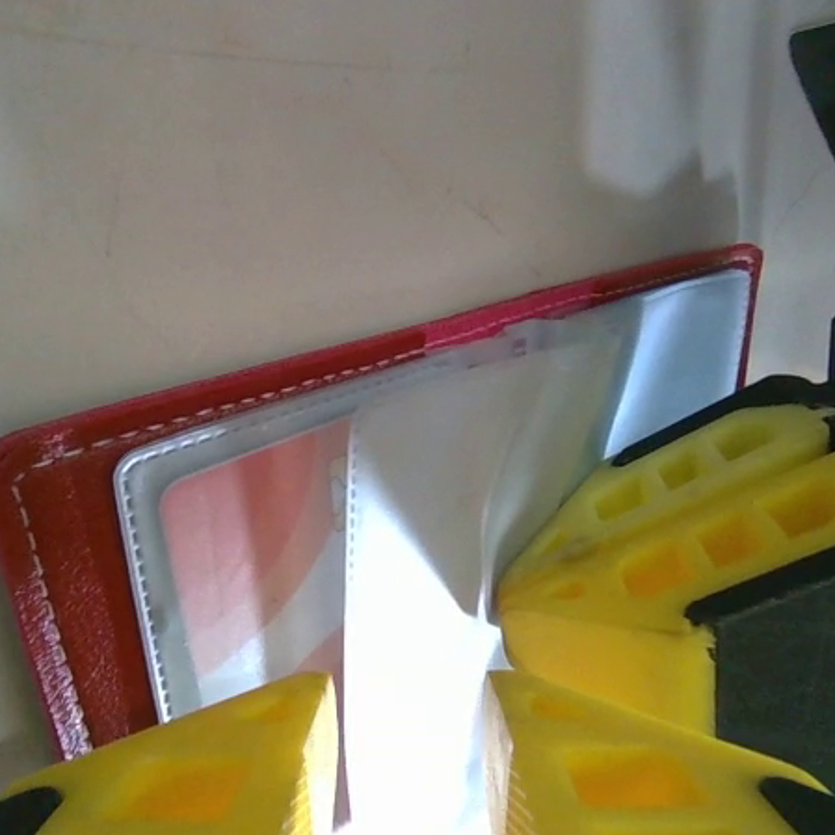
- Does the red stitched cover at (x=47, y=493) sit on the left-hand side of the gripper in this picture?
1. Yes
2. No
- 1.
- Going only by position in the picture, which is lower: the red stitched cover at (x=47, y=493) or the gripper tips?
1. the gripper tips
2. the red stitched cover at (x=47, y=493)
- 1.
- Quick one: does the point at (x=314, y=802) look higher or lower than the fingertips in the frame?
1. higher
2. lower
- 2.
